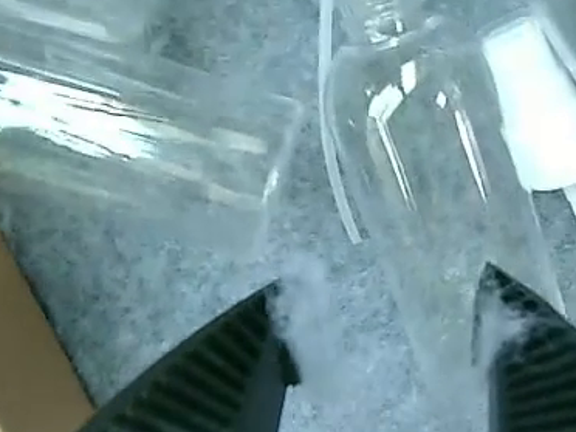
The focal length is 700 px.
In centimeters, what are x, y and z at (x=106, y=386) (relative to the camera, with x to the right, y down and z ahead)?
(-6.0, 5.6, 24.0)

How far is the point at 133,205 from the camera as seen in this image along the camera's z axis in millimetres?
209

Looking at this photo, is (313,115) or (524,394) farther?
(313,115)

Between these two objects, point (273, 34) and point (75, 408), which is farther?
point (75, 408)

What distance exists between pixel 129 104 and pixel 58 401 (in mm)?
92

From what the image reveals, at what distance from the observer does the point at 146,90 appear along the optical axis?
0.635ft

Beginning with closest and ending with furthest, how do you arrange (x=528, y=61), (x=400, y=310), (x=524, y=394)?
(x=524, y=394)
(x=528, y=61)
(x=400, y=310)

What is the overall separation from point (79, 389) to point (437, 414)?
0.116 meters

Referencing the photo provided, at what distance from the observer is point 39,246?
0.219m

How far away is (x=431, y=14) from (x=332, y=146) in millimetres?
45

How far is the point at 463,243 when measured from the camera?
0.204 m

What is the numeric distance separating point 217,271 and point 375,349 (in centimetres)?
5.6

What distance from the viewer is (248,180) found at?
0.203m

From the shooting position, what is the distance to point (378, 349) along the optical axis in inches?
8.79

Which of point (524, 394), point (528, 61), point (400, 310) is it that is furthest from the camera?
point (400, 310)

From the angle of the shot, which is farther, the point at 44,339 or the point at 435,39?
the point at 44,339

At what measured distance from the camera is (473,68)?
0.182 m

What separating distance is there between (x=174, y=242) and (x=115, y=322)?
36 mm

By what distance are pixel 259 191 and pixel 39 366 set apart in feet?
0.274

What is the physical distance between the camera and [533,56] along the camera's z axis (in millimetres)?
173

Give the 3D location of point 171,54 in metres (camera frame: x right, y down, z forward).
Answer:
(-0.031, -0.043, 0.189)

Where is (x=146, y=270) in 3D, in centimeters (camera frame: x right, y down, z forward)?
(-4.3, 1.6, 21.9)

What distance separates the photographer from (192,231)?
0.694 ft
